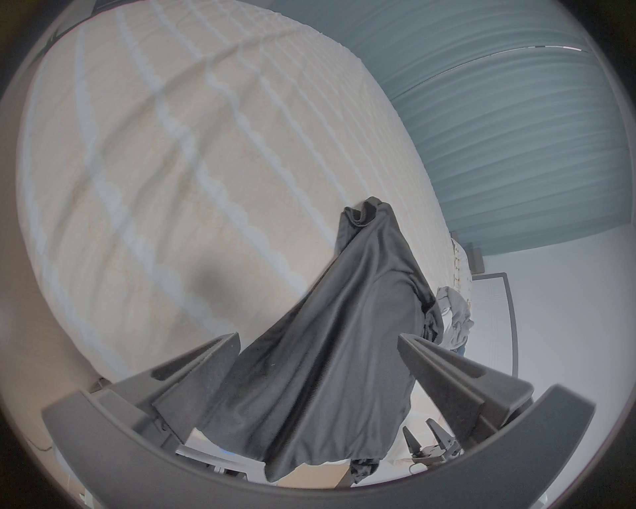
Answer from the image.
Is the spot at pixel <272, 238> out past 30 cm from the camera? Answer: nope
